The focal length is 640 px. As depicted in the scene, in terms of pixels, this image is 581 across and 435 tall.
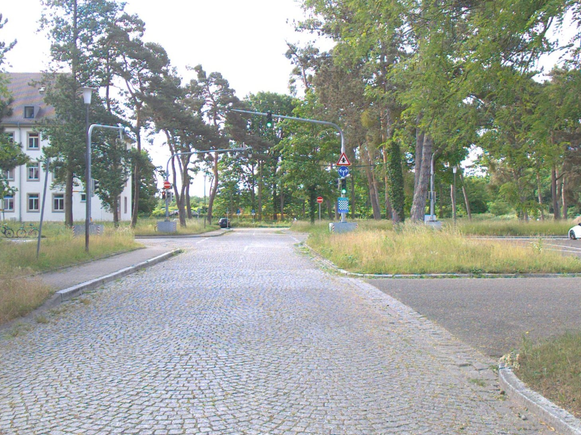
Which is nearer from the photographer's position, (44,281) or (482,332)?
(482,332)

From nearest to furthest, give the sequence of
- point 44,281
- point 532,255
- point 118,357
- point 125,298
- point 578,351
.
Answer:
point 578,351, point 118,357, point 125,298, point 44,281, point 532,255

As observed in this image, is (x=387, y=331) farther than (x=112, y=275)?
No

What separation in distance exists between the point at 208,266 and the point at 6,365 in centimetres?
1297

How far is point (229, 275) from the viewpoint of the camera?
16253 millimetres

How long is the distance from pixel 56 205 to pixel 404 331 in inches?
2989

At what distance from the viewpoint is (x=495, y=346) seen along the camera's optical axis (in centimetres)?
794

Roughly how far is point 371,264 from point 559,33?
13218 mm

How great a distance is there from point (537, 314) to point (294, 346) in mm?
4524

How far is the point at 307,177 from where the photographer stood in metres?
66.6

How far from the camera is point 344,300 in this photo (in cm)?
1191

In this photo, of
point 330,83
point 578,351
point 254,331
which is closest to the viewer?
point 578,351

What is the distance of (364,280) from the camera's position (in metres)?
16.2

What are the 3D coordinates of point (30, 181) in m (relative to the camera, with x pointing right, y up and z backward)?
(-30.73, 4.05, -75.06)

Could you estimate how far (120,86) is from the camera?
51.7 metres

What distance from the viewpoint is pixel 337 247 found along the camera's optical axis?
78.1 feet

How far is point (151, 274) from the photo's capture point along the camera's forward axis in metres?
17.5

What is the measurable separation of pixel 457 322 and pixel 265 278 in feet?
22.4

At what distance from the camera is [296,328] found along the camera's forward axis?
8.74m

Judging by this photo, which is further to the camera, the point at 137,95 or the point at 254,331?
the point at 137,95

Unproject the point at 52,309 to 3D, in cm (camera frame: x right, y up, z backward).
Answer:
(-418, -155, -1117)

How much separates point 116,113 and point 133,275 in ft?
113

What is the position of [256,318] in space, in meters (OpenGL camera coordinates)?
(-0.52, -1.44, -9.55)
